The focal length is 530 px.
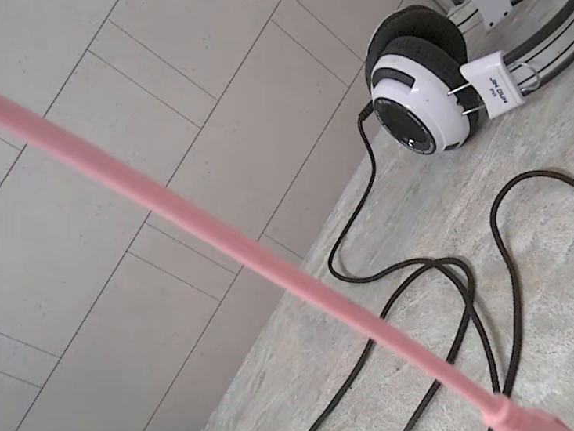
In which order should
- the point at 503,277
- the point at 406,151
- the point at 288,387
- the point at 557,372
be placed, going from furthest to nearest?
the point at 406,151 → the point at 288,387 → the point at 503,277 → the point at 557,372

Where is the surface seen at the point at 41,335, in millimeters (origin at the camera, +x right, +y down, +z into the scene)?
(-264, 130, 678)

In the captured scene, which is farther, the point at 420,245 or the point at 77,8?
the point at 77,8

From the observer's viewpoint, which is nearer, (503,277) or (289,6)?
(503,277)

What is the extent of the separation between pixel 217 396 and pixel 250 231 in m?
0.209

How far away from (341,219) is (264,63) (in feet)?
0.687

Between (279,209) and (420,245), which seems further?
(279,209)

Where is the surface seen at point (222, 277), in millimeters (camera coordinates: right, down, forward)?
(-74, 77, 710)

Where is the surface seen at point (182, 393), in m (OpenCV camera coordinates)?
(-0.125, 0.217, 0.719)

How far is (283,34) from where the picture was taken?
0.691 metres

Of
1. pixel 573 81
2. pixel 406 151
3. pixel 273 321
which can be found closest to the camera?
pixel 573 81

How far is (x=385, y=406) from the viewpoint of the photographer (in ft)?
1.220

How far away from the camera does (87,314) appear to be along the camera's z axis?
0.684 m

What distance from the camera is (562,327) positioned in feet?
0.868

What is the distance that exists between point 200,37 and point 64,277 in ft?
0.973

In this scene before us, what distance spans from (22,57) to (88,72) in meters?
0.058

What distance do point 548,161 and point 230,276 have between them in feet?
1.492

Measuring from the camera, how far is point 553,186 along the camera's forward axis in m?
0.332

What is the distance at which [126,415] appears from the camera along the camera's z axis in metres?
0.708

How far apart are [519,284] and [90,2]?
540mm

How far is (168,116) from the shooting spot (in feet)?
2.225

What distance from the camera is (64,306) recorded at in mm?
679

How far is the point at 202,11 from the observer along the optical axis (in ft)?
2.204
